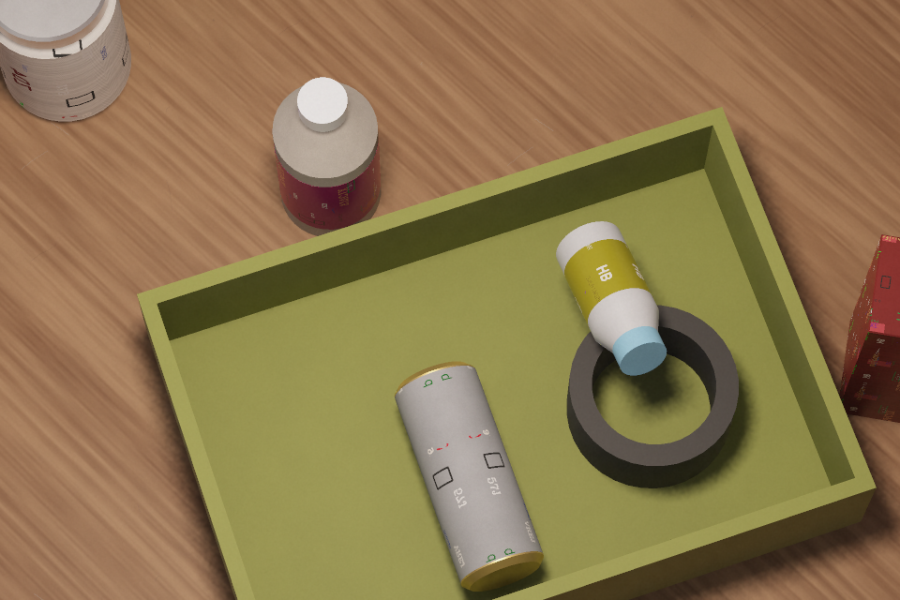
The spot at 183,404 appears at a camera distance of 1.90 meters.
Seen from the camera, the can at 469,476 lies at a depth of 1.91 meters.
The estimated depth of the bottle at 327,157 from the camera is 1.91 meters.
